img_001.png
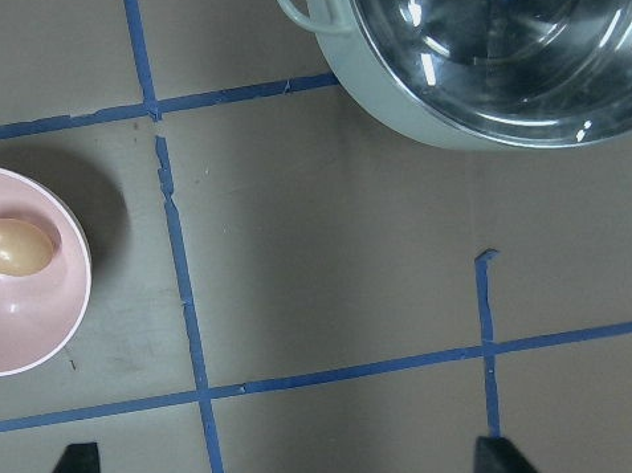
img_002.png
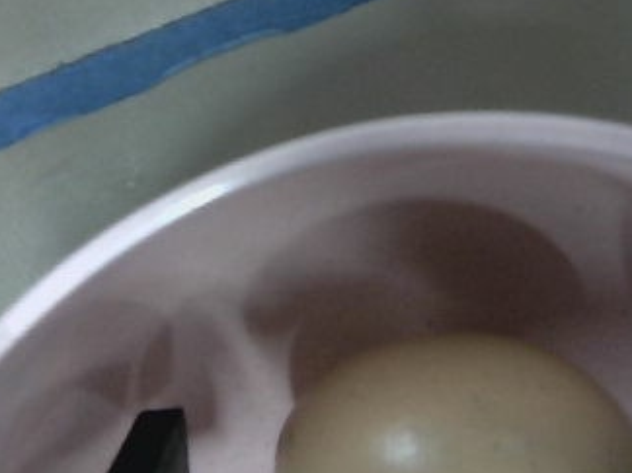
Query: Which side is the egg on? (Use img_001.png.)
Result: left
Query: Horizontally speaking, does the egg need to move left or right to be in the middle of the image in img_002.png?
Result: left
